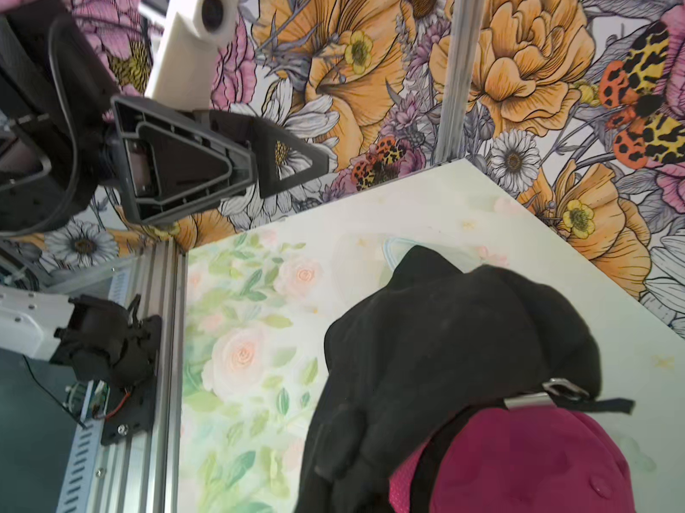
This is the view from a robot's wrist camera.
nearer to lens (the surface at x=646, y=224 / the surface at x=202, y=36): the surface at x=202, y=36
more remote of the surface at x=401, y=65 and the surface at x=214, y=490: the surface at x=401, y=65
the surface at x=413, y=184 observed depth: 70 cm
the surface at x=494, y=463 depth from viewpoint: 28 cm
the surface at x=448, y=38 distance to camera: 59 cm
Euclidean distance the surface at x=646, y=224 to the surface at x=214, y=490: 67 cm
